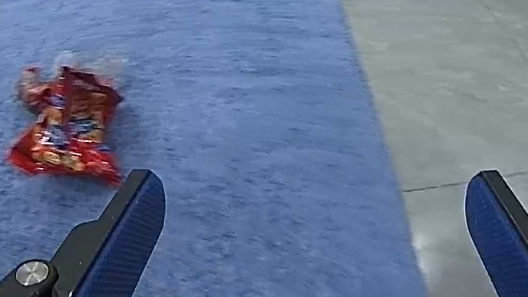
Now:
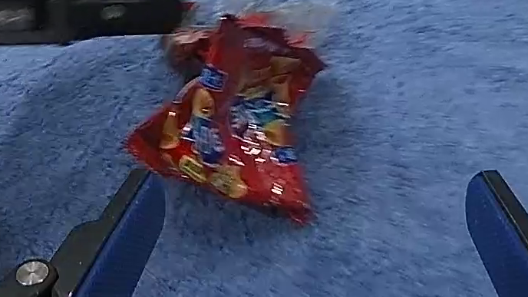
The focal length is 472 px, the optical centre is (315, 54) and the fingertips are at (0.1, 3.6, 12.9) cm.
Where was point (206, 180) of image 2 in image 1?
[60, 165]
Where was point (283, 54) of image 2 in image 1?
[97, 91]
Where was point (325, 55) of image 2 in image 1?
[122, 93]
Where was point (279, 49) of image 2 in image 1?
[94, 88]
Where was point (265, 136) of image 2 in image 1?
[91, 138]
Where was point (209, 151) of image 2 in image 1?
[61, 143]
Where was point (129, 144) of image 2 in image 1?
[8, 158]
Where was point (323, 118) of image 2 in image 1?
[124, 129]
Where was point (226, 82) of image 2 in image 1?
[66, 104]
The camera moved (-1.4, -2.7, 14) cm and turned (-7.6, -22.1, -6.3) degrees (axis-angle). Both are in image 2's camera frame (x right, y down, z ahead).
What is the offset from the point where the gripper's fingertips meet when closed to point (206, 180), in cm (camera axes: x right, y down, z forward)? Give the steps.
In image 1: (60, 165)
Lens distortion: too large to triangulate
Depth ≈ 16.3 cm
Right of the camera ≈ -3.9 cm
Down from the camera ≈ 4.6 cm
From the fingertips = (right, down, depth) - fingertips = (-3.9, 4.6, 16.3) - (0.1, 3.6, 12.9) = (-4.0, 1.0, 3.4) cm
Between the fingers? no
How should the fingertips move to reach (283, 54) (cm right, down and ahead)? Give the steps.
In image 1: (97, 91)
Lens distortion: significant, but it mostly cancels in the depth
With the camera's turn undone = (97, 91) rotated by (7.6, 22.1, 6.3) degrees = (293, 15)
Parallax in y = 15 - 54 = -39 px
Pixels from centre = 15 - 54 = -39 px
Depth = (focal length × move down - pixels from centre × move ahead) / parallax = (472 × (-2.7) - (-39) × 14) / (-39) = (-1274.4 - (-546)) / (-39) = -728.4 / (-39) = 18.7 cm
Right of the camera = (x - centre x) × depth / focal length = (283 - 315) × 18.7 / 472 = -1.3 cm
Down from the camera = (y - centre y) × depth / focal length = (54 - 54) × 18.7 / 472 = 0.0 cm
From the fingertips = (right, down, depth) - fingertips = (-1.3, 0.0, 18.7) - (0.1, 3.6, 12.9) = (-1.4, -3.6, 5.8) cm
Between the fingers? no
